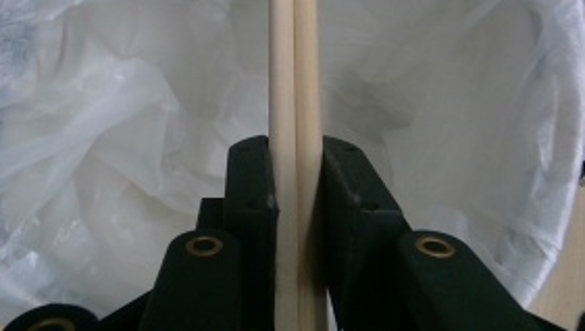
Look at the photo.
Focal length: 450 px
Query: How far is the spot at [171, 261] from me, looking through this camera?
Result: around 6.8 cm
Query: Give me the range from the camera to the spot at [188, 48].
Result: around 26.6 cm
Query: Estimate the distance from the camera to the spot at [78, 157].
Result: around 18.2 cm
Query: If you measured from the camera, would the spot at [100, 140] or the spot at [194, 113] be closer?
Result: the spot at [100, 140]
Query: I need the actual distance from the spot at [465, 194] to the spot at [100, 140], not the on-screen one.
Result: around 15.3 cm
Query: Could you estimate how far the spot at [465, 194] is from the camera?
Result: around 17.4 cm
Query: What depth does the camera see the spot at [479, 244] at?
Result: around 15.1 cm
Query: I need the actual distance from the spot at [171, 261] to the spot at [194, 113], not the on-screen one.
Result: around 26.0 cm
